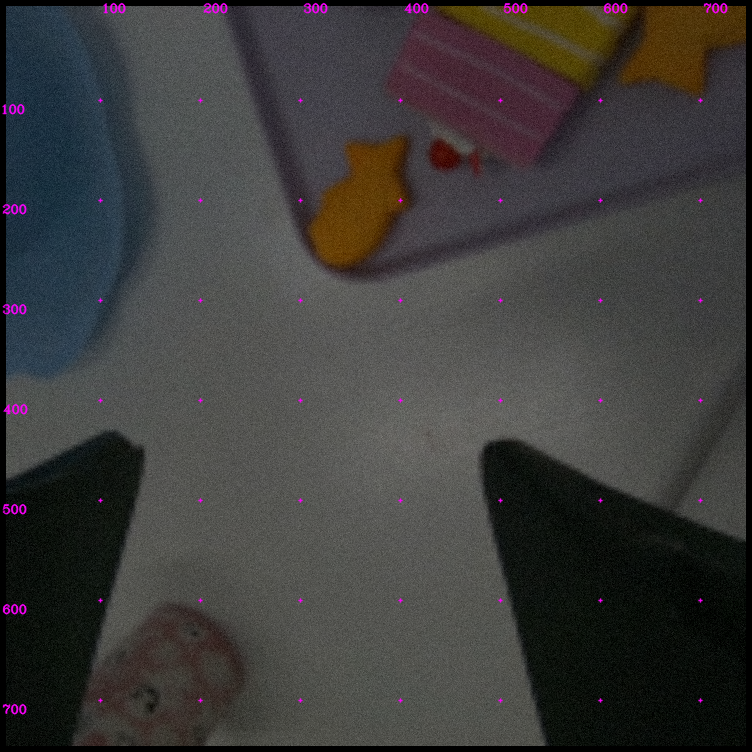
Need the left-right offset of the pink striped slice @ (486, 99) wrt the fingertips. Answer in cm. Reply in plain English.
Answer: Roughly 6.4 cm right.
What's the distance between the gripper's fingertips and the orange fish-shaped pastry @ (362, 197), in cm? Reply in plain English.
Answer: Distance is 15.4 cm.
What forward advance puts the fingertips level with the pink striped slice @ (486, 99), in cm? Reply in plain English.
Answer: Close to 13.8 cm.
